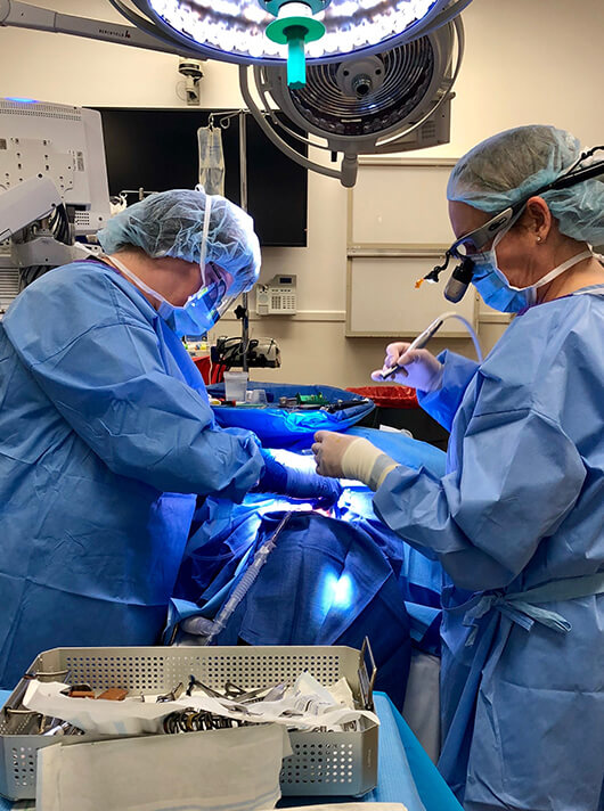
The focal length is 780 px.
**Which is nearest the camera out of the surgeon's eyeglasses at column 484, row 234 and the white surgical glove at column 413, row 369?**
The surgeon's eyeglasses.

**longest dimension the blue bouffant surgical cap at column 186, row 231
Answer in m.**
Approximately 0.27m.

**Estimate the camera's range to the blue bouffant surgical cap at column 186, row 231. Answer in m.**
Approximately 1.35m.

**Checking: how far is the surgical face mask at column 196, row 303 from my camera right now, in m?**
Approximately 1.44m.

